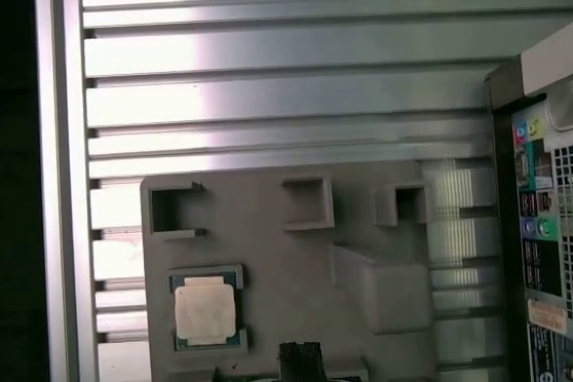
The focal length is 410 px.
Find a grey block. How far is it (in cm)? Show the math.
Location: (392, 295)
Opposite edges: (371, 331), (387, 262)
Span in the image = √((387 - 371)² + (331 - 262)²) = 71 px
Real span ≈ 3.0 cm
Depth = focal length · real span / span in the image = 410 · 3.0 / 71 = 17.3 cm
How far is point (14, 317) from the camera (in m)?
1.138
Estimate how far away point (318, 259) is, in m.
0.312
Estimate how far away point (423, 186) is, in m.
0.277
